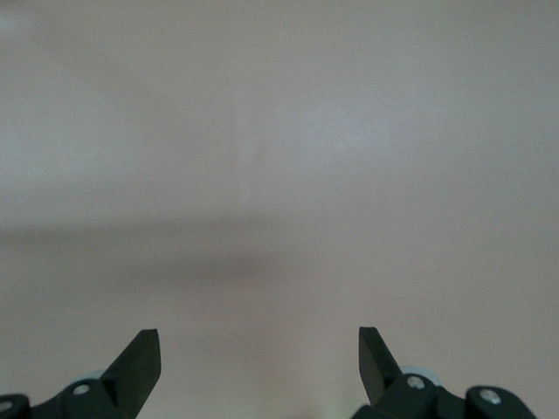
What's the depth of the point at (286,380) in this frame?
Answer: About 70.5 cm from the camera.
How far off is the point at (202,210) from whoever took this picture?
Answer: The camera is 66.2 cm from the point at (202,210).
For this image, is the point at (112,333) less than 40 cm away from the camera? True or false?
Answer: False
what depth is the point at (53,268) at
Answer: It's roughly 68.7 cm from the lens.
